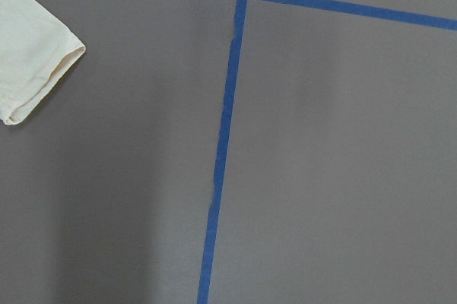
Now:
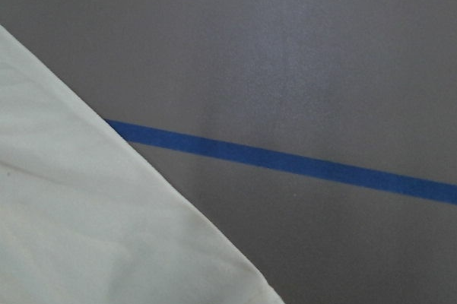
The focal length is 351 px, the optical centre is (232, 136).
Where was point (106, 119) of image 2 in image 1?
out of view
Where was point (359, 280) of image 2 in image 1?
[120, 28]
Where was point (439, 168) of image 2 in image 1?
out of view
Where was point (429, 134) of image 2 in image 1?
out of view
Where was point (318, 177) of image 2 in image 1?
out of view
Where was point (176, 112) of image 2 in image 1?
out of view
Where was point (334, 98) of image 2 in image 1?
out of view
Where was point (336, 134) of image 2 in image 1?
out of view
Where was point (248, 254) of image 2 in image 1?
[61, 19]
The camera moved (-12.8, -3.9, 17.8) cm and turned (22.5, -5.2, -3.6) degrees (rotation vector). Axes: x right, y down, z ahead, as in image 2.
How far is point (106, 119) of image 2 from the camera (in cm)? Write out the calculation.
Match in image 1: out of view, so can't triangulate
Estimated depth ≈ 19.5 cm
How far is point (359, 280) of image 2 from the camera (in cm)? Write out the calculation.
Match in image 1: (120, 28)
Lens distortion: small
Corrected for the turn = (120, 28) rotated by (-22.5, 5.2, 3.6) degrees = (161, 165)
Parallax in x = 161 - 359 = -198 px
Pixels from centre = 161 - 232 = -71 px
Depth = (focal length × move right - pixels from centre × move ahead) / parallax = (351 × (-12.8) - (-71) × 17.8) / (-198) = (-4492.8 - (-1263.8)) / (-198) = -3229 / (-198) = 16.3 cm
